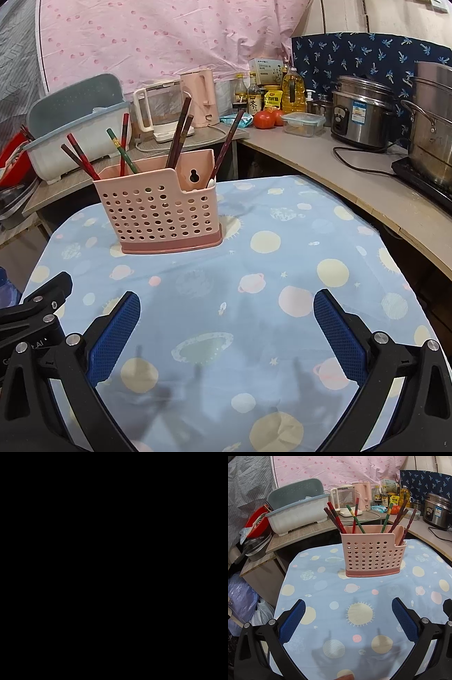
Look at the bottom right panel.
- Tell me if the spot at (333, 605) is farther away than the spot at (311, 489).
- No
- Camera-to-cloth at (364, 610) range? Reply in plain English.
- From the lens, the cloth at (364, 610) is about 24.2 cm away.
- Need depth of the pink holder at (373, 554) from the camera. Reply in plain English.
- The camera is separated from the pink holder at (373, 554) by 27.1 cm.
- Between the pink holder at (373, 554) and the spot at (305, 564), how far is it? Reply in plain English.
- Measured in 3D, the distance from the spot at (305, 564) to the pink holder at (373, 554) is 27.5 cm.
